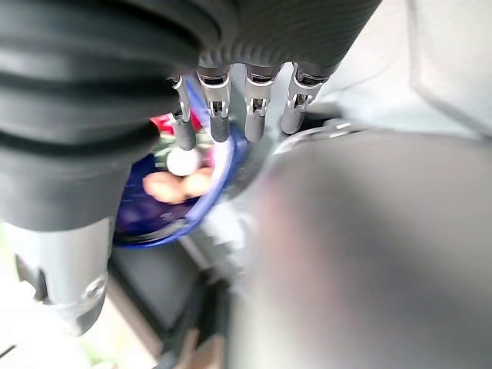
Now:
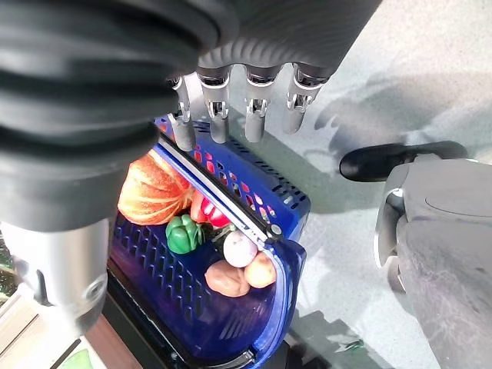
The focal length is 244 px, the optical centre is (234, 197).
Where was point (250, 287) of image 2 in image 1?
[186, 198]
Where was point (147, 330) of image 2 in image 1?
hidden
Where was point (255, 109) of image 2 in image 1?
on the gripper
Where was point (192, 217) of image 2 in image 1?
hidden
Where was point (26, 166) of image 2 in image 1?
on the gripper
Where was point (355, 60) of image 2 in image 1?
hidden
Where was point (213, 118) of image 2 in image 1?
on the gripper
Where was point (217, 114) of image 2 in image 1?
on the gripper
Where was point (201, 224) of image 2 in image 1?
hidden
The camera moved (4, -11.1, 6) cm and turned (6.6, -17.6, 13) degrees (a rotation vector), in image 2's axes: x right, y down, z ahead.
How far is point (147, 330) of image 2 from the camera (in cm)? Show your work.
Same point in image 1: hidden, so can't triangulate
Estimated depth ≈ 41.5 cm
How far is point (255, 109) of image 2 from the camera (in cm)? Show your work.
Same point in image 1: it moves with the camera, so can't triangulate
Estimated depth ≈ 16.7 cm
